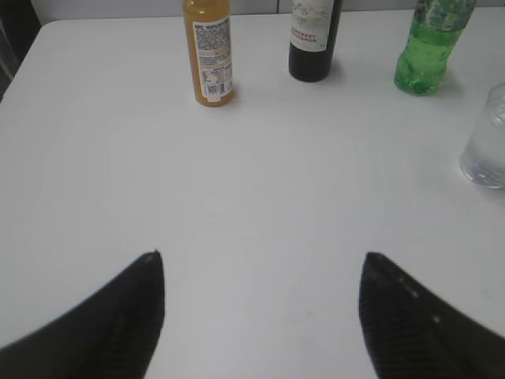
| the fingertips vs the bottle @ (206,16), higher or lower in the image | lower |
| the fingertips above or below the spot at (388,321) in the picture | above |
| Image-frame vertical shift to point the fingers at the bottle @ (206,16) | up |
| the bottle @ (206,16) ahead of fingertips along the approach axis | 32.9 centimeters |
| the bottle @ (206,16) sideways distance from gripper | 5.2 centimeters left |
